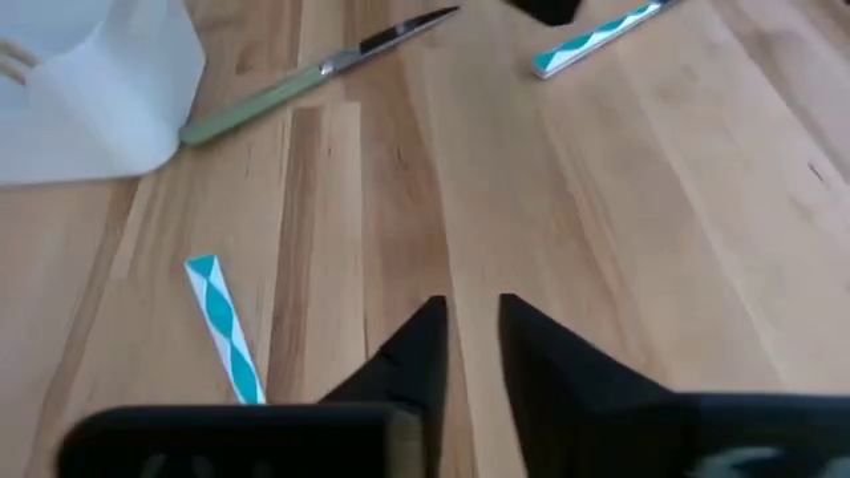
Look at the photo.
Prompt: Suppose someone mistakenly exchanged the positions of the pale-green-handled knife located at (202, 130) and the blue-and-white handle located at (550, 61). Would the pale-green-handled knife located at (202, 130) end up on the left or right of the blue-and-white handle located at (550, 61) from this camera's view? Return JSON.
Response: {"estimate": "right"}

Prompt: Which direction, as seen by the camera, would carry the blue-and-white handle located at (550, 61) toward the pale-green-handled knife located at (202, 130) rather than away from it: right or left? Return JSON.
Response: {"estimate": "left"}

